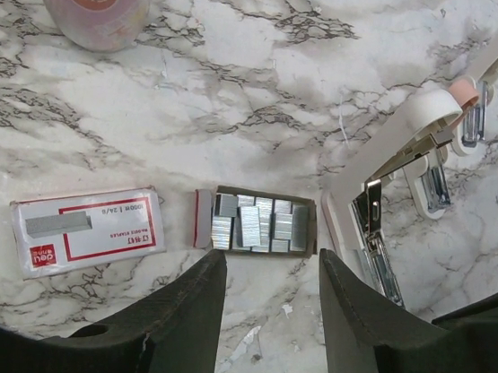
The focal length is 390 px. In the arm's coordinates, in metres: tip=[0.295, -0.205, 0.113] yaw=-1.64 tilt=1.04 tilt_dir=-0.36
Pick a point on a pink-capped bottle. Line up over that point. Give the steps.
Pink-capped bottle: pixel (98, 16)
Where the gripper would land: (204, 255)
Error right in the picture ≈ -0.065 m
Error up in the picture ≈ 0.112 m
Picture right, in the arm's axes = (cos(yaw), sin(yaw)) = (cos(-1.64), sin(-1.64)) = (-0.069, -0.998)
Picture up, in the arm's axes = (-sin(yaw), cos(yaw)) = (0.998, -0.069)
Move = error right × picture right + error up × picture up = -0.065 × (-0.069, -0.998) + 0.112 × (0.998, -0.069) = (0.116, 0.057) m
New position = tip + move = (0.295, -0.205) + (0.116, 0.057) = (0.411, -0.148) m
Distance to move = √(0.116² + 0.057²) = 0.129 m
Lined up before the move (within 0.02 m)? 0.129 ≥ 0.02, so no
